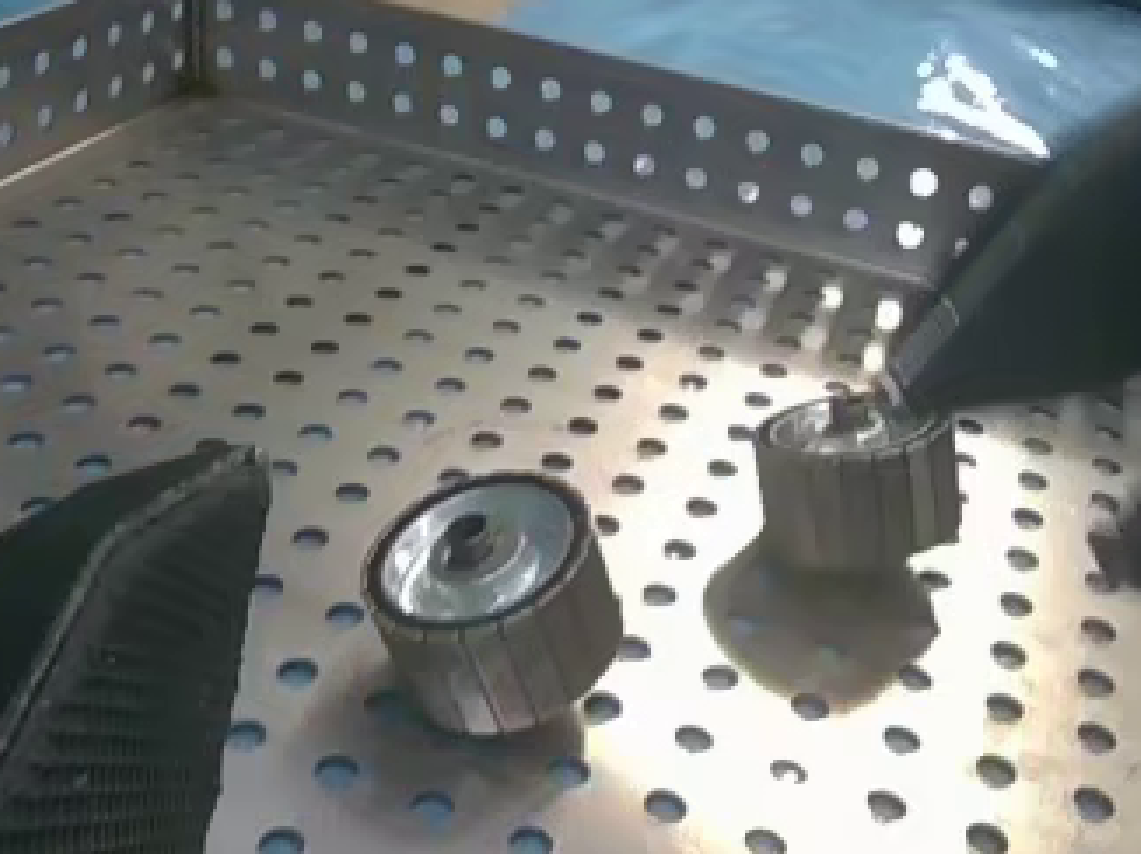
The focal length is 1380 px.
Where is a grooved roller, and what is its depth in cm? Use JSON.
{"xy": [495, 607], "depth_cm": 18.8}
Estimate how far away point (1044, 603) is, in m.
0.243
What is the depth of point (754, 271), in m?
0.343
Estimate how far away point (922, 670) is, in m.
0.224
